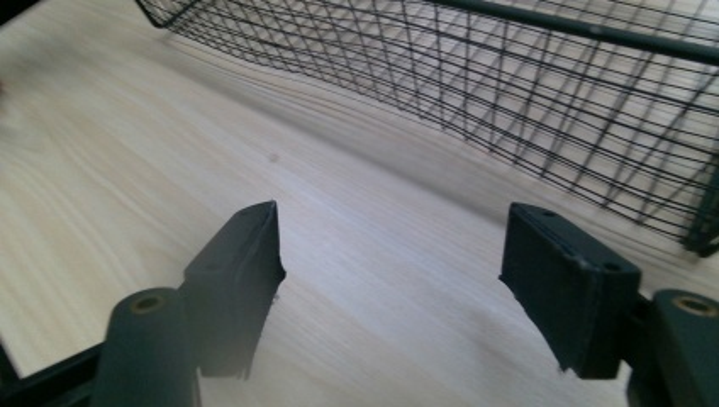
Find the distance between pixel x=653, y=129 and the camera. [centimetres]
16.3

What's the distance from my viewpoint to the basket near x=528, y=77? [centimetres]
19.2

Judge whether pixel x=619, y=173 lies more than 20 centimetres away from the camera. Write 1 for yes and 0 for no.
0

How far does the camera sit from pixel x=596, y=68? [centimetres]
18.5

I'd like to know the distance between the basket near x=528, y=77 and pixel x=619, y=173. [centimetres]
6.9

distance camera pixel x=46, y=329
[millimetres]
172

